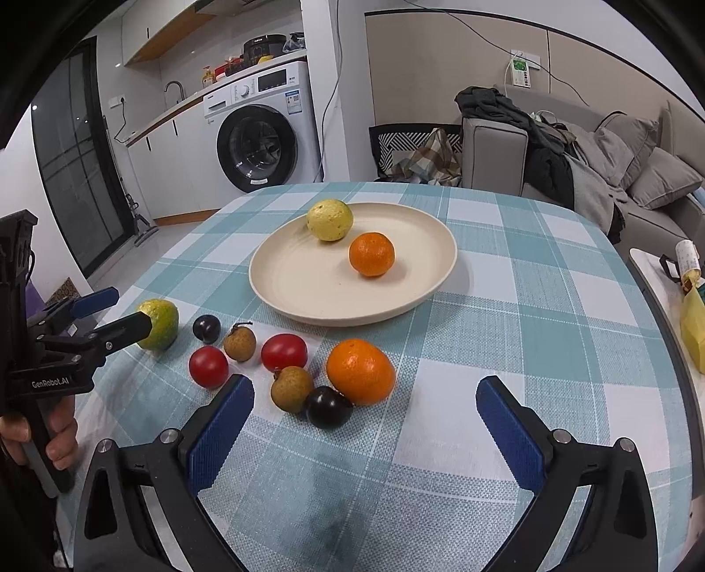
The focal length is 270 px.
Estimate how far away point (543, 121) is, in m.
0.862
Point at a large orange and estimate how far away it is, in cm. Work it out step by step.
Location: (361, 372)
Endpoints: (333, 348), (388, 394)
Span in pixels = sqrt((388 - 333)^2 + (394 - 348)^2) = 72 px
Actual span: about 3.9 cm
Distance = focal length * actual span / span in pixels = 270 * 3.9 / 72 = 14.6 cm
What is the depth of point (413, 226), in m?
0.290
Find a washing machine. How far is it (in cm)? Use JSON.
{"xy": [260, 132], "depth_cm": 118.2}
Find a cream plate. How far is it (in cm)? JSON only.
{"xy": [304, 276], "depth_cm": 25.6}
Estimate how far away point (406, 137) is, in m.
1.333
